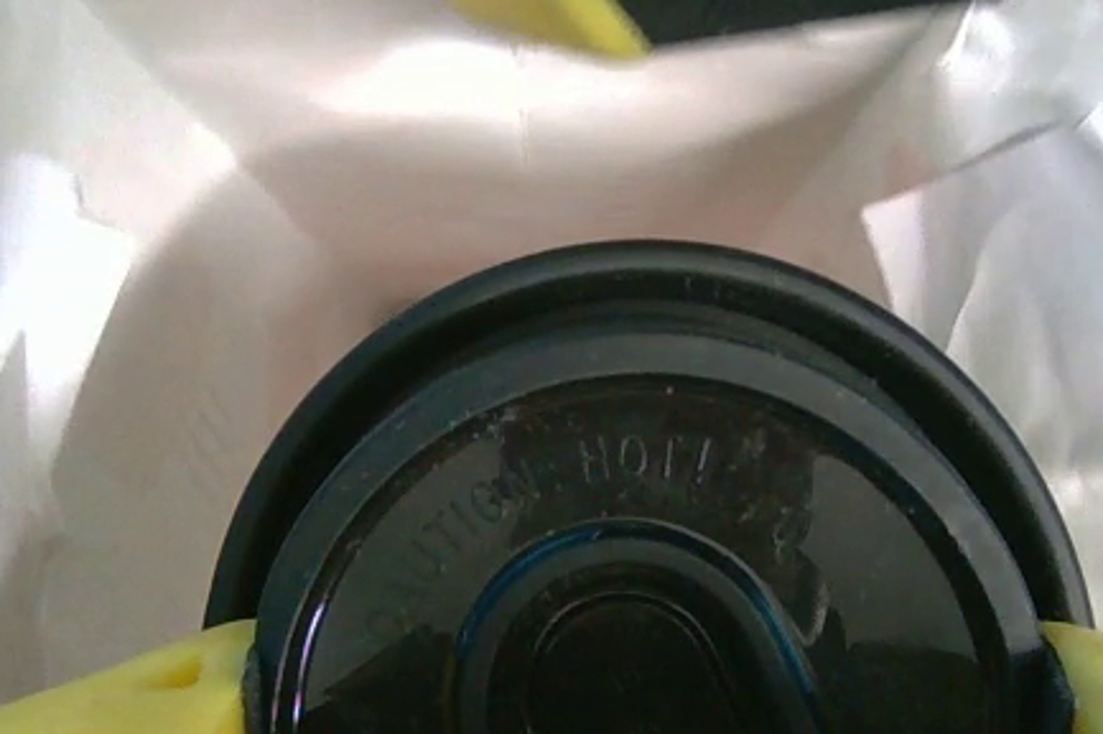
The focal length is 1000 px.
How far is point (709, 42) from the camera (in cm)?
9.0
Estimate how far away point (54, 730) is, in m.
0.071
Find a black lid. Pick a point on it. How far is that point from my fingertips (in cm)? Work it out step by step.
Where the fingertips would meet: at (652, 689), depth ≈ 9.3 cm
Black lid: at (648, 638), depth ≈ 8.6 cm
Forward = object depth - fingertip depth = 8.6 - 9.3 = -0.7 cm
Right of the fingertips ≈ 0.0 cm
Down from the fingertips ≈ -0.7 cm
Straight-line distance = sqrt(forward^2 + right^2 + down^2) = sqrt((-0.7)^2 + 0.0^2 + (-0.7)^2) = 1.0 cm
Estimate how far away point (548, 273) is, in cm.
9.5
